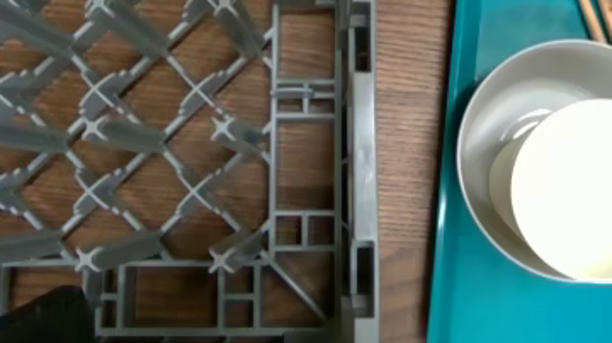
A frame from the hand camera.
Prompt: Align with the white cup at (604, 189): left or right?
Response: right

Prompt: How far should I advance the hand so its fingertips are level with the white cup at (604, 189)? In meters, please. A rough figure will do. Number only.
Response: 0.13

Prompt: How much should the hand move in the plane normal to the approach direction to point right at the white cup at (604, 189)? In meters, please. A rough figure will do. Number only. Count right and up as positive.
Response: [0.10, -0.06]

